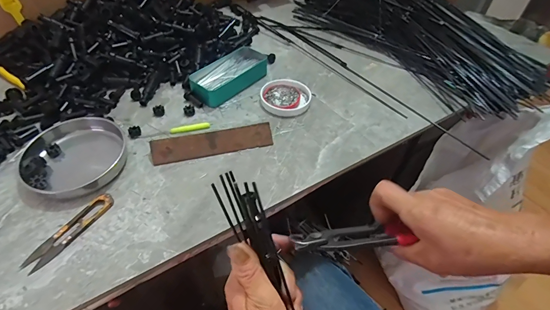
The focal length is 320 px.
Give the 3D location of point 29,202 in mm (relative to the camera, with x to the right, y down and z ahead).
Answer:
(-330, 64, 417)

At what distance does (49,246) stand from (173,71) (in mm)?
369

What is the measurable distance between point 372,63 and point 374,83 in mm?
74

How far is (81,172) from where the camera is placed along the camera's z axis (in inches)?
18.65

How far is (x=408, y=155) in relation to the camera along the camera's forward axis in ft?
2.570

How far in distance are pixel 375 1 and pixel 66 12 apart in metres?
0.669

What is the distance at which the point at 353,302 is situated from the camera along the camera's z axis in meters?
0.517

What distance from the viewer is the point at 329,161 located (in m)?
0.492

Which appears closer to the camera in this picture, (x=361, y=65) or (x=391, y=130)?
(x=391, y=130)

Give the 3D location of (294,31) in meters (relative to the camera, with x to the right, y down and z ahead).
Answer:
(0.046, -0.292, 0.763)

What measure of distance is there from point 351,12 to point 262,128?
441 mm

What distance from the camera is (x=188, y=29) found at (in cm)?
67.6

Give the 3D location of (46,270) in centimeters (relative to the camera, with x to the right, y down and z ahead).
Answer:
(-26.2, 13.3, 35.6)

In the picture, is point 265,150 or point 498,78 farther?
point 498,78

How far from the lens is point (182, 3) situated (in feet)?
2.454

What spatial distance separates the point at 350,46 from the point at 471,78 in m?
0.253

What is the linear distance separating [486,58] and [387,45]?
18.5cm

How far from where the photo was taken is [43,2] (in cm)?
65.4

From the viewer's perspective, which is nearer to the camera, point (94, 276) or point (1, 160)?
point (94, 276)

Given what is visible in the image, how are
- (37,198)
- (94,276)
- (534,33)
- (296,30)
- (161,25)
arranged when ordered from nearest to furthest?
(94,276) → (37,198) → (161,25) → (296,30) → (534,33)

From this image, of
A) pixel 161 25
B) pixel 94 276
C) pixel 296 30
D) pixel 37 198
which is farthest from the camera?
pixel 296 30

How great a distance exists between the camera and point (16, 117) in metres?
0.517

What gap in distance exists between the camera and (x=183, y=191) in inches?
17.18
